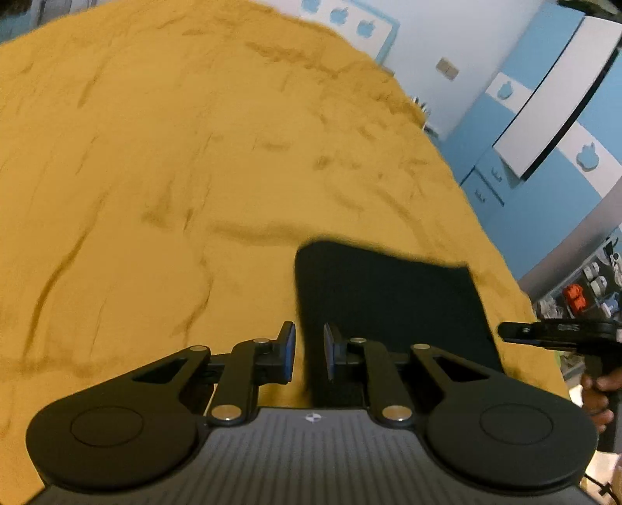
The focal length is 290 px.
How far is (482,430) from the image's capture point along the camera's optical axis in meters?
0.048

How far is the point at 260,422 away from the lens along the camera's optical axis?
5.7 cm

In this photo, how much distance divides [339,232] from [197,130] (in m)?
0.247

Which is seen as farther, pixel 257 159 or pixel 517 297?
pixel 517 297

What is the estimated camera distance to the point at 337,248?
300mm

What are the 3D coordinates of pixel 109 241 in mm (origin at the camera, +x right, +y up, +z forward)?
(-171, 15, 204)

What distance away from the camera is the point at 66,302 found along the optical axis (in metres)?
0.156

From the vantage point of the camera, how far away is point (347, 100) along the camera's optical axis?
0.774 meters

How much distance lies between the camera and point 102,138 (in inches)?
10.38

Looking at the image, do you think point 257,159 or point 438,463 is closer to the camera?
point 438,463

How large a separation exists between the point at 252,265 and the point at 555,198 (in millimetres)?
1462

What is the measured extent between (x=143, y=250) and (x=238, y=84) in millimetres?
490

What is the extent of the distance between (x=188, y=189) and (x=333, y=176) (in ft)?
0.705

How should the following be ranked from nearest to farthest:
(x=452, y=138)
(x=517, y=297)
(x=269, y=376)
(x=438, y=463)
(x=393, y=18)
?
(x=438, y=463)
(x=269, y=376)
(x=517, y=297)
(x=393, y=18)
(x=452, y=138)

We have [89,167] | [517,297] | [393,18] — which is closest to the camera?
[89,167]

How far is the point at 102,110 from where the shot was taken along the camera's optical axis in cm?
29.8

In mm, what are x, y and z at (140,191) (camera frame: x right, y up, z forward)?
(-171, 68, 249)

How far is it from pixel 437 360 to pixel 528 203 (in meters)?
1.547

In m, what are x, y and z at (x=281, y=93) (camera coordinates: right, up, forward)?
(-0.066, 0.383, 0.588)

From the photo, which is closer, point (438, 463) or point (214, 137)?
point (438, 463)

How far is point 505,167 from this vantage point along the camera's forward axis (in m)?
1.321

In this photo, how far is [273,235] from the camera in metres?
0.289

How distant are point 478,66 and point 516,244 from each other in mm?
1237
